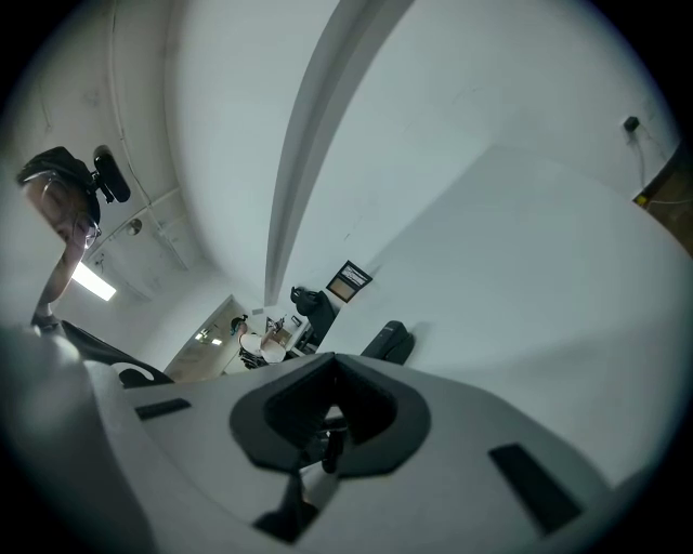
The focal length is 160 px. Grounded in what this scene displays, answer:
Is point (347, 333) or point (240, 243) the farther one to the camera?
point (240, 243)

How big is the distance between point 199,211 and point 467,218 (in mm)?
2171

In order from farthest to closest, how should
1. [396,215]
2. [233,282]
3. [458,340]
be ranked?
1. [233,282]
2. [396,215]
3. [458,340]

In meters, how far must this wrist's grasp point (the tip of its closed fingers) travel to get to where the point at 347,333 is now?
0.488

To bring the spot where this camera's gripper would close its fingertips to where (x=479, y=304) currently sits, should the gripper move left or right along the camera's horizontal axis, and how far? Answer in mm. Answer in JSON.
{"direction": "right", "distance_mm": 189}

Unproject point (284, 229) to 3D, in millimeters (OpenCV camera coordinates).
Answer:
(-459, -342, 1171)

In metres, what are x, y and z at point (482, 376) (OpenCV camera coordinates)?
(0.142, 0.105, 0.124)

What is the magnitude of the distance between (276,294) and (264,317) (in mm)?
1088

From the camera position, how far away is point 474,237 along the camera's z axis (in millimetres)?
267

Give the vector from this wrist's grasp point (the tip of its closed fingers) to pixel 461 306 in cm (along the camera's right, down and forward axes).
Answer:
(18.0, -0.6, 10.5)

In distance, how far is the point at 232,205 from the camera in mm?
1035

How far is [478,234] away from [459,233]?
0.065 metres

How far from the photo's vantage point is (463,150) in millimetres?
432

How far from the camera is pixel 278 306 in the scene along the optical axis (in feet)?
8.419

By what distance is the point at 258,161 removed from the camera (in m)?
0.689

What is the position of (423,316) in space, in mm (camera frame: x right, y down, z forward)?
(144, 76, 279)

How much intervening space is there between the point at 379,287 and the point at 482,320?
42.5 centimetres

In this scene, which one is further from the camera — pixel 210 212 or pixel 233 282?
pixel 233 282

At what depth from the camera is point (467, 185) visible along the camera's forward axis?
40.8 centimetres

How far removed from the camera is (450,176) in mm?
520

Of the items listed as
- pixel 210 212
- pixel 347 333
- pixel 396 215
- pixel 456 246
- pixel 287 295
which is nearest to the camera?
pixel 456 246

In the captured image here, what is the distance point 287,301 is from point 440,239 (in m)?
2.138

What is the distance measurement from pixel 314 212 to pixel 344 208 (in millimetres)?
213

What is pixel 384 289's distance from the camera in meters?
0.533

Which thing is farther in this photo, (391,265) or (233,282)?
(233,282)

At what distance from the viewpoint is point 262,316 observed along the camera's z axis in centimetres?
287.3

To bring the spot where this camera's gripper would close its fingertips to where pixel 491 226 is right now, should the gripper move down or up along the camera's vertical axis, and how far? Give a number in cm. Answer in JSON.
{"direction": "up", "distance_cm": 14.2}
